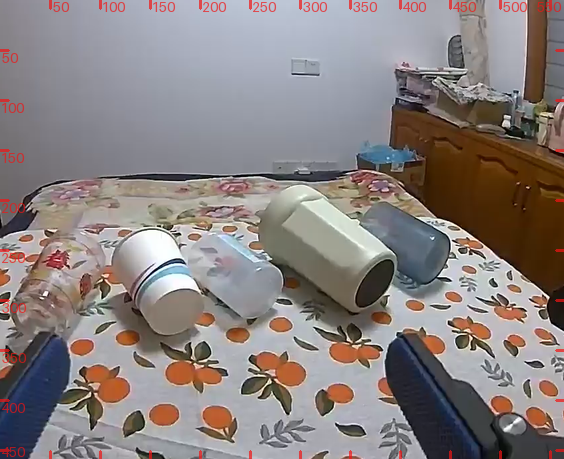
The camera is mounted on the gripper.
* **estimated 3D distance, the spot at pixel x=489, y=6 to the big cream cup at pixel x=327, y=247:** 8 feet
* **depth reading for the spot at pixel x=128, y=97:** 7 feet
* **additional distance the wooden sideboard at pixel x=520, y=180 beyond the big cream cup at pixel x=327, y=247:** 4 feet
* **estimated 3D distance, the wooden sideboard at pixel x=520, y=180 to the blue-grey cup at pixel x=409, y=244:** 5 feet
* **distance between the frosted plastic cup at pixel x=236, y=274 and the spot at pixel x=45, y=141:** 7 feet
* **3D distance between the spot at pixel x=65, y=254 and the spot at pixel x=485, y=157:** 6 feet
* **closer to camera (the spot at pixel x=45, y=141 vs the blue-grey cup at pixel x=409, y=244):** The blue-grey cup at pixel x=409, y=244
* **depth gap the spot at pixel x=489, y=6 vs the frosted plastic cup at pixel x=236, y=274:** 5 feet
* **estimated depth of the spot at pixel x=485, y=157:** 6 feet
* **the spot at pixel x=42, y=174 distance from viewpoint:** 7 feet
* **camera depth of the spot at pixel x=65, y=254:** 1 foot
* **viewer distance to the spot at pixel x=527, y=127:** 6 feet
